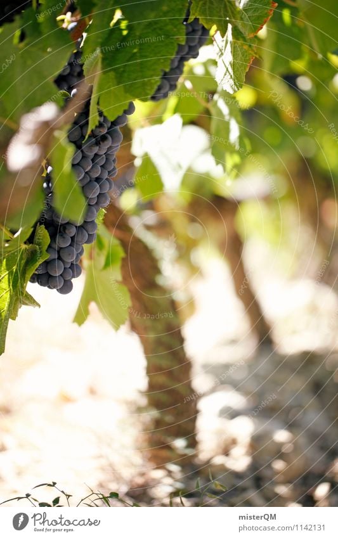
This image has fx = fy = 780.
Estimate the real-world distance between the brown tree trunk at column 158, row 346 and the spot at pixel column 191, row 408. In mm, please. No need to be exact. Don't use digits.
one hundred twenty-seven millimetres
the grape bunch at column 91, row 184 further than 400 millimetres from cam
yep
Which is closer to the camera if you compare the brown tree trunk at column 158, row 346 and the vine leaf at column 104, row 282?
the vine leaf
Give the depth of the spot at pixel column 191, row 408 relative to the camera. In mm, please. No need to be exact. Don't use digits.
one thousand two hundred fifty-eight millimetres
